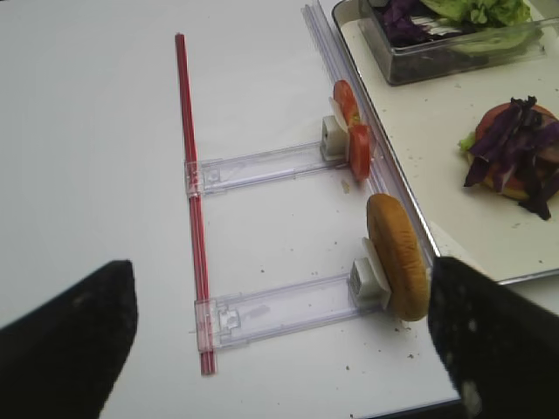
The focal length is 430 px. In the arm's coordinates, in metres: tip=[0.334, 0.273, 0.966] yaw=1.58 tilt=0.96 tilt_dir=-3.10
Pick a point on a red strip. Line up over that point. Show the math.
Red strip: pixel (195, 202)
Spot straight below the gripper: (292, 399)
Offset right in the picture ≈ -0.085 m
Offset up in the picture ≈ 0.164 m
Picture right, in the arm's axes = (cos(yaw), sin(yaw)) = (cos(1.58), sin(1.58)) = (-0.009, 1.000)
Picture up, in the arm's axes = (-sin(yaw), cos(yaw)) = (-1.000, -0.009)
Move = offset right · picture right + offset up · picture up = -0.085 · (-0.009, 1.000) + 0.164 · (-1.000, -0.009) = (-0.163, -0.086) m
New position = tip + move = (0.334, 0.273) + (-0.163, -0.086) = (0.171, 0.187) m
Length of the move = √((-0.163)² + (-0.086)²) = 0.184 m
Lined up already (within 0.02 m)? 0.184 ≥ 0.02, so no
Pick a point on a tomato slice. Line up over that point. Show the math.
Tomato slice: pixel (344, 96)
Spot straight below the gripper: (292, 399)
Offset right in the picture ≈ 0.051 m
Offset up in the picture ≈ 0.230 m
Picture right, in the arm's axes = (cos(yaw), sin(yaw)) = (cos(1.58), sin(1.58)) = (-0.009, 1.000)
Picture up, in the arm's axes = (-sin(yaw), cos(yaw)) = (-1.000, -0.009)
Move = offset right · picture right + offset up · picture up = 0.051 · (-0.009, 1.000) + 0.230 · (-1.000, -0.009) = (-0.230, 0.049) m
New position = tip + move = (0.334, 0.273) + (-0.230, 0.049) = (0.104, 0.322) m
Length of the move = √((-0.230)² + 0.049²) = 0.235 m
Lined up already (within 0.02 m)? 0.235 ≥ 0.02, so no
